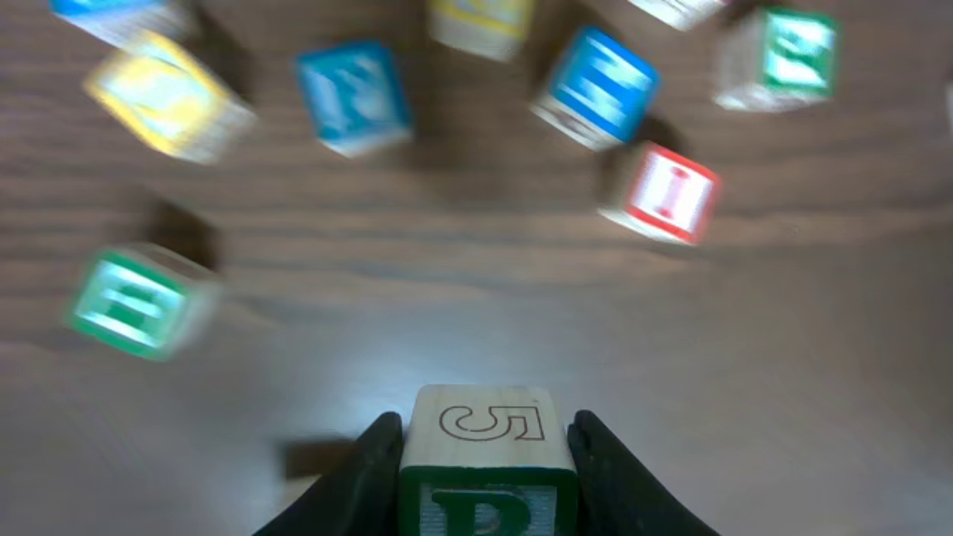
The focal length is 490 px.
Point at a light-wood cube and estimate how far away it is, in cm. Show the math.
Location: (663, 195)
Endpoints: (646, 234), (681, 156)
Span in pixels = √((681 - 646)² + (234 - 156)²) = 85 px
Actual span ≈ 3.2 cm
Distance from the camera = focal length · actual span / span in pixels = 490 · 3.2 / 85 = 18.4 cm
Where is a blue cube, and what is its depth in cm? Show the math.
Location: (355, 97)
Endpoints: (312, 110), (399, 84)
Span in pixels = √((399 - 312)² + (110 - 84)²) = 91 px
Actual span ≈ 3.1 cm
Distance from the camera = focal length · actual span / span in pixels = 490 · 3.1 / 91 = 16.7 cm
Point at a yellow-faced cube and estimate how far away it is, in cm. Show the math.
Location: (154, 87)
Endpoints: (138, 137), (201, 66)
Span in pixels = √((201 - 138)² + (137 - 66)²) = 95 px
Actual span ≈ 3.2 cm
Distance from the camera = focal length · actual span / span in pixels = 490 · 3.2 / 95 = 16.5 cm
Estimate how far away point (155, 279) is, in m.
0.166
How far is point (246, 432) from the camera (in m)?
0.206
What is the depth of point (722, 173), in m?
0.221
